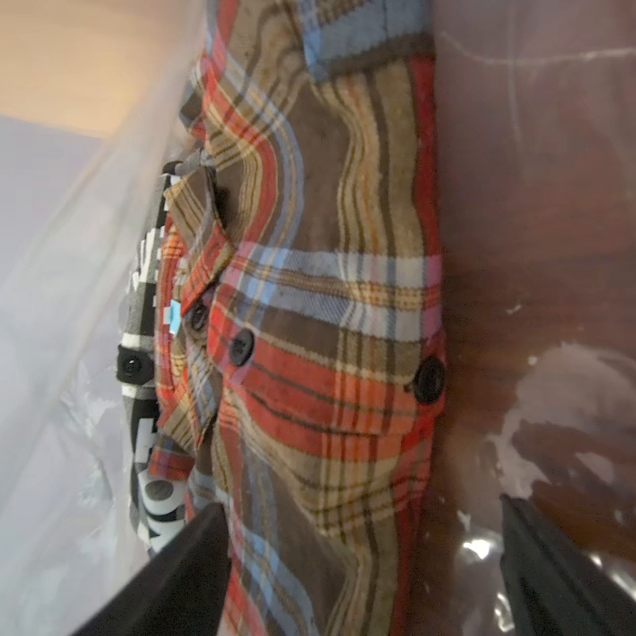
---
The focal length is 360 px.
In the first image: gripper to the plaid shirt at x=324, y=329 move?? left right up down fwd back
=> Shift 0.8 centimetres left, 4.5 centimetres up and 1.8 centimetres forward.
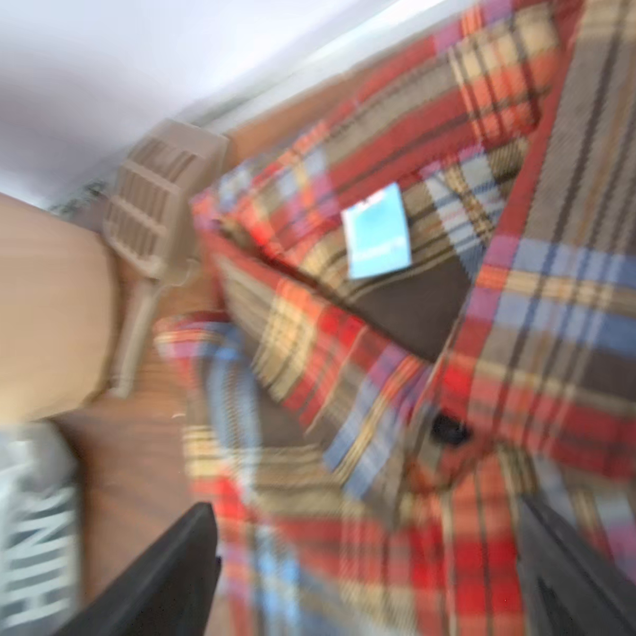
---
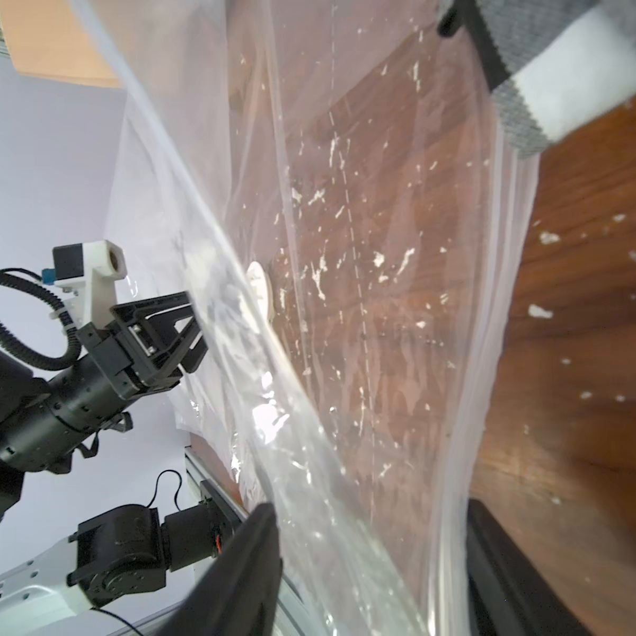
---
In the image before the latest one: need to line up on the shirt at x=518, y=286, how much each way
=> Slide 5.0 centimetres right and 4.7 centimetres up.
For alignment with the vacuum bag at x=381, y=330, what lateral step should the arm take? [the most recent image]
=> Best guess: 1.6 centimetres right.
